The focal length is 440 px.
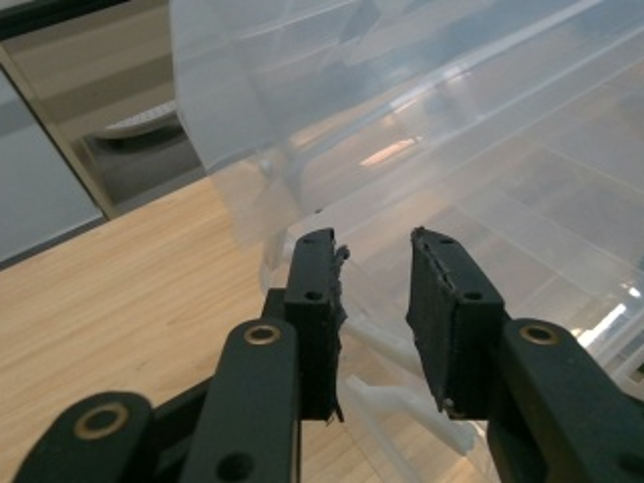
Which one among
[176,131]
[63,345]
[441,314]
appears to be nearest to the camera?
[441,314]

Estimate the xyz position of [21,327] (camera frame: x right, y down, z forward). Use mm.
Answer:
(-267, 76, 390)

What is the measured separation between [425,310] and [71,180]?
1.46 m

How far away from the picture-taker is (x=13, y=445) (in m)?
0.31

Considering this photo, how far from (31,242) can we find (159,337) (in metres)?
1.26

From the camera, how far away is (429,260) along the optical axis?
3.63 inches

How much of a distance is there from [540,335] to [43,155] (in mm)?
1459

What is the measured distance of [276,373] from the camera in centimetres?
6.1

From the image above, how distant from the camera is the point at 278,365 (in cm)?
6.2

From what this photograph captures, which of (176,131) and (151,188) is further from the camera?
(176,131)

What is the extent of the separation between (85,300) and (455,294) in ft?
1.32

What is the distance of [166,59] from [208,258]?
3.694ft

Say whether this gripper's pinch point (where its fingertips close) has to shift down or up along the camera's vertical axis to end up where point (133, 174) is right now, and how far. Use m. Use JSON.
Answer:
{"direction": "up", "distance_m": 0.270}

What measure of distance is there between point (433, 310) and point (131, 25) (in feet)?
4.61

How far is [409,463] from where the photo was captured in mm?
249

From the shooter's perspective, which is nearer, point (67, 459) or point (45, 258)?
point (67, 459)

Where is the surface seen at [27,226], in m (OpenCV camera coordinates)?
(-0.888, -0.046, 1.322)

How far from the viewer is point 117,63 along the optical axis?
1.25m

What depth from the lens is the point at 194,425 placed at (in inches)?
2.64

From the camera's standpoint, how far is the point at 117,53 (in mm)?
1238

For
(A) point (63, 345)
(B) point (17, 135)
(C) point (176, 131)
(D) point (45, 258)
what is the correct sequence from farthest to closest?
1. (C) point (176, 131)
2. (B) point (17, 135)
3. (D) point (45, 258)
4. (A) point (63, 345)

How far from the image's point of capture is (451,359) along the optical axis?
0.08 m

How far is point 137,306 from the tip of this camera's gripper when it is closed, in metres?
0.32

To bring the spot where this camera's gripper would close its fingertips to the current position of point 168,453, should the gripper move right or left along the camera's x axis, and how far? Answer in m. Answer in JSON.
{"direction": "left", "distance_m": 0.033}

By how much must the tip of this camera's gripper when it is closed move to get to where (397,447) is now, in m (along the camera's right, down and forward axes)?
(0.033, 0.114, 0.141)

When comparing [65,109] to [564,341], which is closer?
[564,341]

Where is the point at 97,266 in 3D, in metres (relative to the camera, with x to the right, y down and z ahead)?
(-0.219, 0.025, 0.429)
